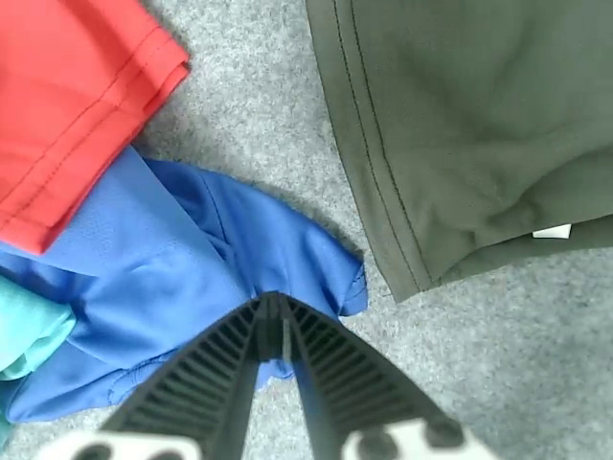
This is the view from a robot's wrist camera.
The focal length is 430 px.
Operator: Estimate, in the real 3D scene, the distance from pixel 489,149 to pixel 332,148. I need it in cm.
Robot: 7.0
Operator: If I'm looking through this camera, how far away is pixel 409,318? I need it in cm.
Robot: 21.2
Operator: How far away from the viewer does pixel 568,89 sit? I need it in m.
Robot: 0.186
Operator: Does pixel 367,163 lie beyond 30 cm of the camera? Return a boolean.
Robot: False
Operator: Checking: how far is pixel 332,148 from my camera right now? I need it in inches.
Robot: 7.9
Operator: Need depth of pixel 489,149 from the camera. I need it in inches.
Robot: 7.6
